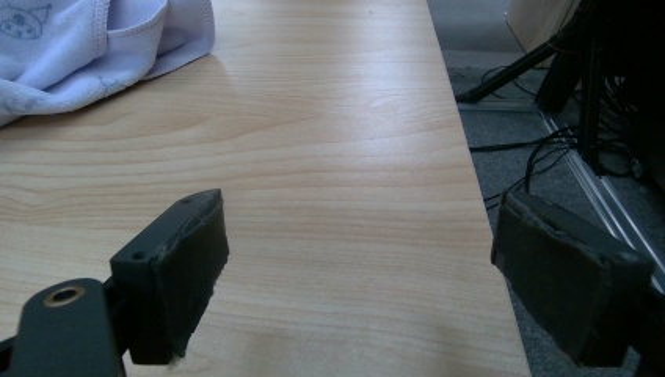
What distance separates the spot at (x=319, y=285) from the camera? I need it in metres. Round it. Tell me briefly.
The distance between the lens and the spot at (x=319, y=285) is 0.13m.

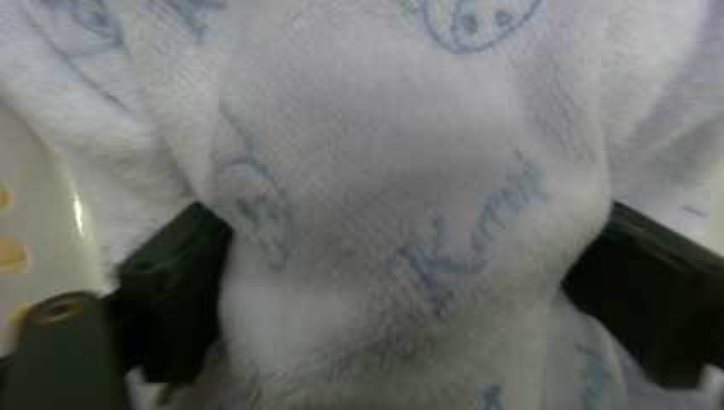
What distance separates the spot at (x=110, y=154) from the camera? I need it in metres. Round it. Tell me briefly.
The distance between the lens and the spot at (x=110, y=154) is 0.08m.

